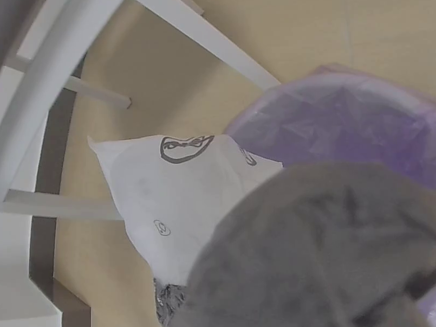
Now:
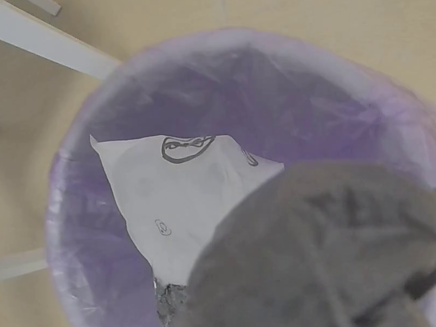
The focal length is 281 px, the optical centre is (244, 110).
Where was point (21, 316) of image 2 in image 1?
[108, 258]
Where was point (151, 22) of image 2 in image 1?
[285, 38]
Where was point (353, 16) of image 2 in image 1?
out of view
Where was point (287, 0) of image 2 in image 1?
[404, 37]
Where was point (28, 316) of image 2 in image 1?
[114, 260]
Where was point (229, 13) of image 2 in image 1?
[353, 41]
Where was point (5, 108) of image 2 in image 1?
[142, 85]
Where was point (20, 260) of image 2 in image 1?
hidden
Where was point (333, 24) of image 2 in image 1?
out of view
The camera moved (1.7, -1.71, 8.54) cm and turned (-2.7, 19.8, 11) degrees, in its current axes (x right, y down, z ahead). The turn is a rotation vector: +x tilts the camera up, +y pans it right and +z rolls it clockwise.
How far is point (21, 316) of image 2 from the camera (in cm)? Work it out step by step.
Match in image 1: (108, 258)
Lens distortion: too large to triangulate
Estimated depth ≈ 44.2 cm
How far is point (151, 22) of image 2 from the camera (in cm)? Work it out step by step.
Match in image 1: (285, 38)
Lens distortion: too large to triangulate
Estimated depth ≈ 45.2 cm
